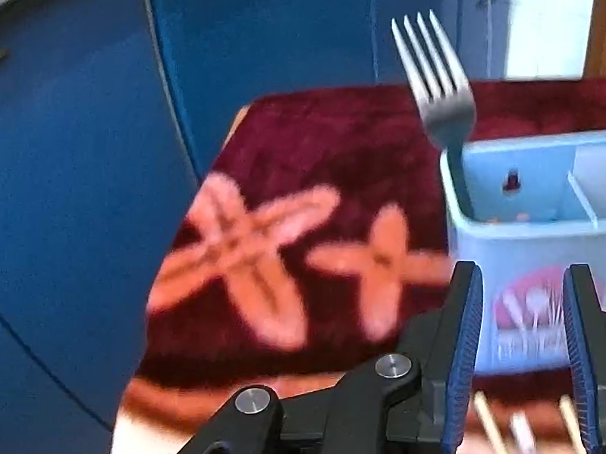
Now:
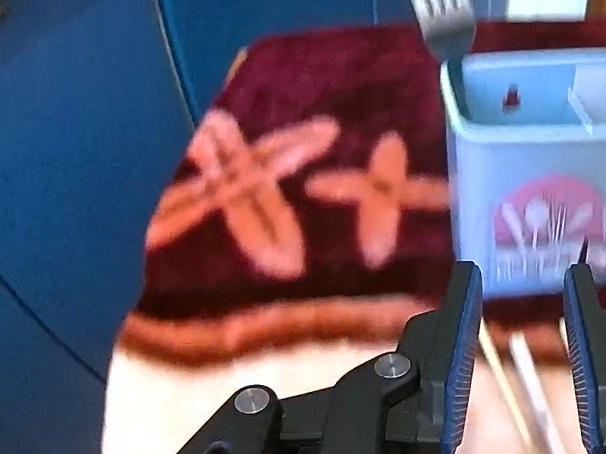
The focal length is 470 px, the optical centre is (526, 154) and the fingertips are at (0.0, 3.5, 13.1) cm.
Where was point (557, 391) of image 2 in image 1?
out of view
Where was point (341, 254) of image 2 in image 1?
[342, 326]
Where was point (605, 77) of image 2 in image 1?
[605, 157]
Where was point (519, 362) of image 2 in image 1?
[520, 439]
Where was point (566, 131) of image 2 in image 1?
[567, 225]
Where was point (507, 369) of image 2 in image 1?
[508, 445]
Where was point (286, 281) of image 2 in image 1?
[288, 352]
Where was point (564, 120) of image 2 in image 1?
[564, 204]
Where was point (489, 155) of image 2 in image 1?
[491, 249]
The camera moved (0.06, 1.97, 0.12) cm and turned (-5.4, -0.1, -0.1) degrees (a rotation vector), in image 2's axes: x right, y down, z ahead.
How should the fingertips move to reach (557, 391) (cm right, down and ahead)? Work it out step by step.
Same point in image 1: out of view, so can't triangulate
Depth ≈ 20.1 cm
Right of the camera ≈ 1.4 cm
Down from the camera ≈ 11.2 cm
From the fingertips = (right, down, depth) − fingertips = (1.4, 11.2, 20.1) − (0.0, 3.5, 13.1) = (1.4, 7.7, 7.0) cm
Would closing now pinch that exact spot? no
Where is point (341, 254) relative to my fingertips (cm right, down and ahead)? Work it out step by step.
Same point in image 1: (342, 326)
Lens distortion: too large to triangulate
Depth ≈ 25.0 cm
Right of the camera ≈ -10.6 cm
Down from the camera ≈ 5.7 cm
From the fingertips = (right, down, depth) − fingertips = (-10.6, 5.7, 25.0) − (0.0, 3.5, 13.1) = (-10.6, 2.2, 11.9) cm
Would closing now pinch that exact spot? no
